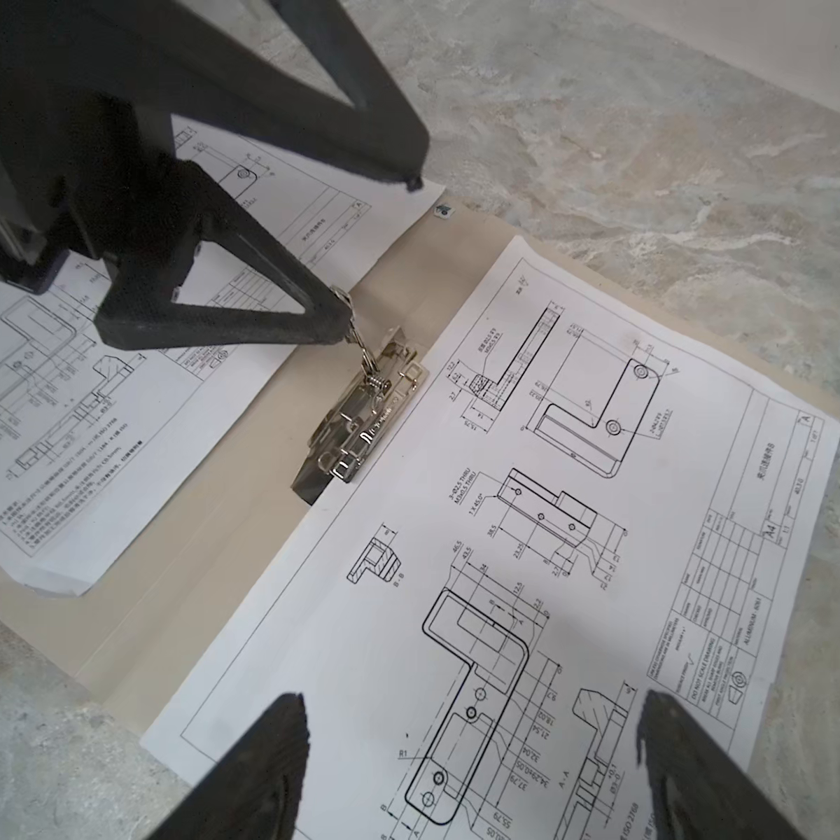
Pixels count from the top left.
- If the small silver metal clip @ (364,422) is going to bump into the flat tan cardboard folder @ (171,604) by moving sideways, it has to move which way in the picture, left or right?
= left
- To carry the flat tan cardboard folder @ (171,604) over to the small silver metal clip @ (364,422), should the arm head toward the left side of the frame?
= no
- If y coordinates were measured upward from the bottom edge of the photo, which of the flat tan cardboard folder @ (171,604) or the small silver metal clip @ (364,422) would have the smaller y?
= the flat tan cardboard folder
